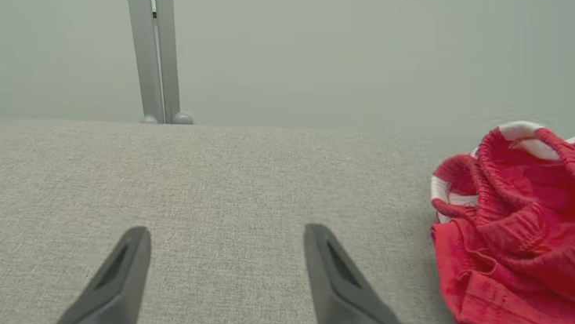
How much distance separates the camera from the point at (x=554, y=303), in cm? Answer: 20.2
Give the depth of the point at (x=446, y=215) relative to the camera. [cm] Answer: 25.6
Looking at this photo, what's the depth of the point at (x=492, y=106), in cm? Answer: 77.3
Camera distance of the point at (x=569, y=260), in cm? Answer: 18.1
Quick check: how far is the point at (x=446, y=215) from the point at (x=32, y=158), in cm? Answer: 32.8
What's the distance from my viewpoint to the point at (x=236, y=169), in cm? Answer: 33.1
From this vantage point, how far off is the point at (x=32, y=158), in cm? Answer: 31.4
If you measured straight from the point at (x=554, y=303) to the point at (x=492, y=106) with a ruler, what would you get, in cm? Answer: 63.6
